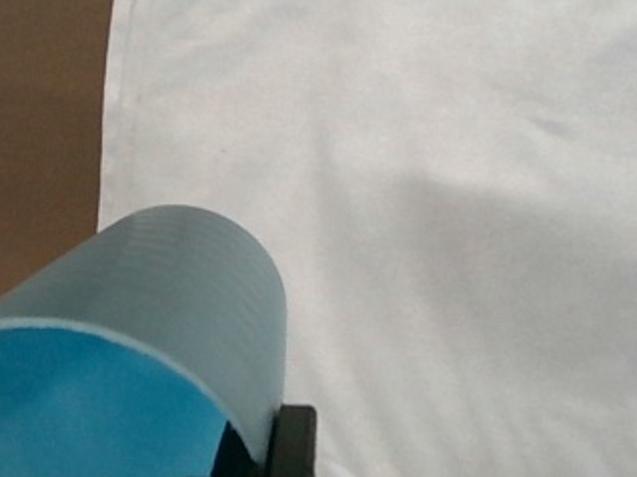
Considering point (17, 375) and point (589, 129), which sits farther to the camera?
point (589, 129)

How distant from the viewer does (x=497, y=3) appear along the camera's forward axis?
1.027 ft

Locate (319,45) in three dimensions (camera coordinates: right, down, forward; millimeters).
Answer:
(0, -83, 329)

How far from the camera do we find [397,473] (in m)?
0.390

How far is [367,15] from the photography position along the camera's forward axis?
32.2 cm

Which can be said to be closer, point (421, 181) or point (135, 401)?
point (135, 401)

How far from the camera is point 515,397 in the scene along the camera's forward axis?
368mm

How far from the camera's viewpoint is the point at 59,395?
196 millimetres

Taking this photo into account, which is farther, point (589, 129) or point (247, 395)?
point (589, 129)

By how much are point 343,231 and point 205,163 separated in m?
0.070

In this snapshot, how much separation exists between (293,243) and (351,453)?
0.111m

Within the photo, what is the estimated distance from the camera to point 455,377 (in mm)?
369

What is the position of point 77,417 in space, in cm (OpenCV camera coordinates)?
(-6.0, 4.4, 19.6)

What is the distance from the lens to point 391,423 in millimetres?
382

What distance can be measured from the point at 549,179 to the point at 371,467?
0.167m

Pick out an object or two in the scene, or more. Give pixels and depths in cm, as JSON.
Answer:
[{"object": "blue cup", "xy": [95, 381], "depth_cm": 20.7}, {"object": "cloth", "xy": [577, 91], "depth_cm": 32.0}]

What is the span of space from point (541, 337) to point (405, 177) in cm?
9.7

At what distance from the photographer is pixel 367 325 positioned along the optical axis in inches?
14.47
